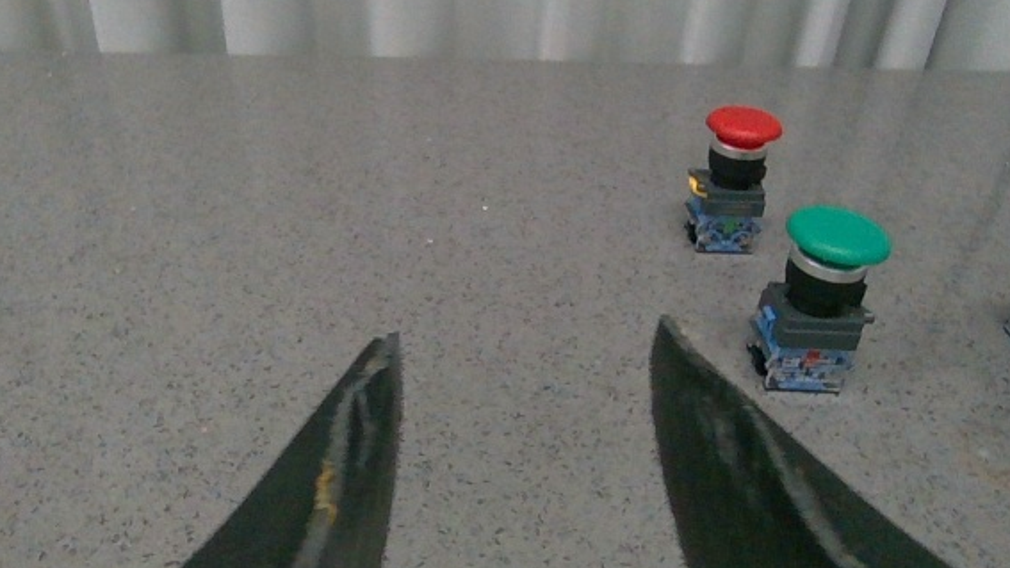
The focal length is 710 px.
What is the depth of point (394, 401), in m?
0.091
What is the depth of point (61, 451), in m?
0.271
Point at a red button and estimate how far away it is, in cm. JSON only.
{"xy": [743, 127], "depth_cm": 36.1}
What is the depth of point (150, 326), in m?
0.335
